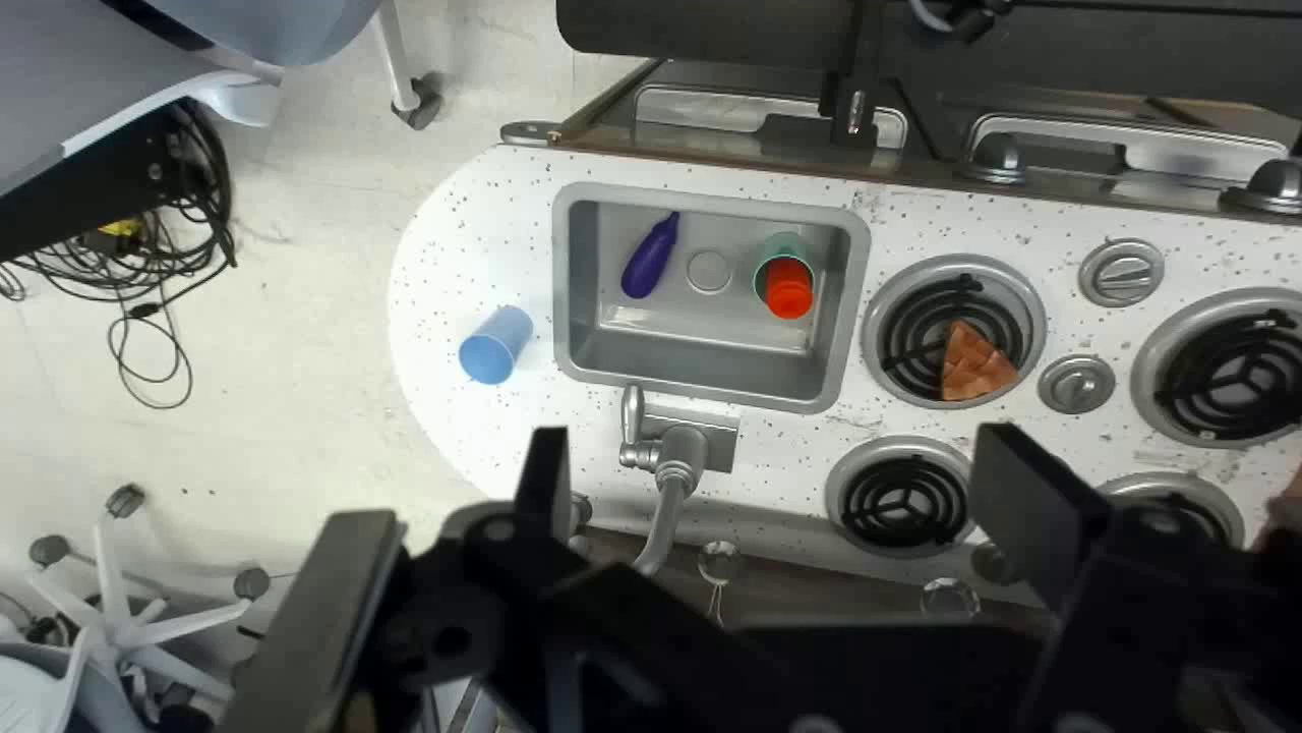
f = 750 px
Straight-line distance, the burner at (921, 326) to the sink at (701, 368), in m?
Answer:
0.197 m.
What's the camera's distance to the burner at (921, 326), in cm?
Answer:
58.9 cm.
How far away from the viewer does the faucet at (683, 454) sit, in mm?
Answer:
673 mm.
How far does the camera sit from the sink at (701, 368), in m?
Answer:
0.688 m.
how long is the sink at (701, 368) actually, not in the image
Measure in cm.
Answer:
25.4 cm.
